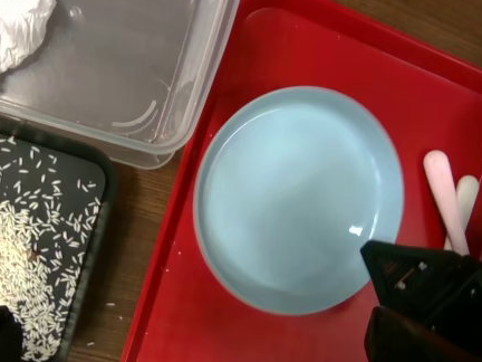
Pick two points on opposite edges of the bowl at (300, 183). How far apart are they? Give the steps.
Real size ≈ 18.7 cm
Edges: (236, 295), (359, 102)
Size in the image = √((359 - 236)² + (295 - 102)²) = 229 px
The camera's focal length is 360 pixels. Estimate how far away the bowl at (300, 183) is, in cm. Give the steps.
Depth = focal length · real size / size in the image = 360 · 18.7 / 229 = 29.4 cm
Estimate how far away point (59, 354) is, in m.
0.262
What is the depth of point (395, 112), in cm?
32.6
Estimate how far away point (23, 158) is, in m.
0.273
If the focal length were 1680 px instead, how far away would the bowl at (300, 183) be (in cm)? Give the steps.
Depth = focal length · real size / size in the image = 1680 · 18.7 / 229 = 137.2 cm
